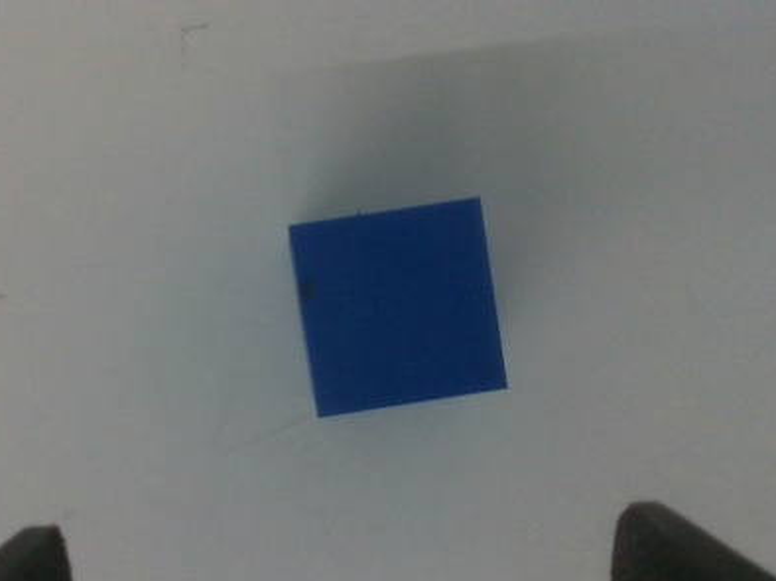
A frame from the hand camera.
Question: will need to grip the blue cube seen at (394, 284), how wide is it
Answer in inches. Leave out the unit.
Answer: 1.9

